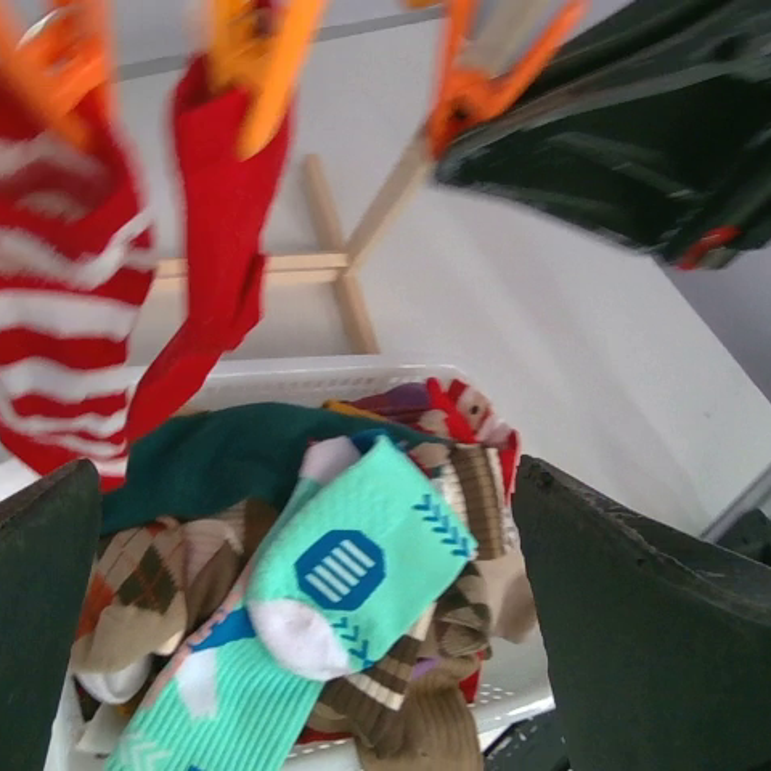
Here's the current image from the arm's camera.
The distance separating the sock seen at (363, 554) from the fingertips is 0.255 metres.
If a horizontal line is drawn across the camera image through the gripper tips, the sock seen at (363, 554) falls below it.
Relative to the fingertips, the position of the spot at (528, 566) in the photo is lower.
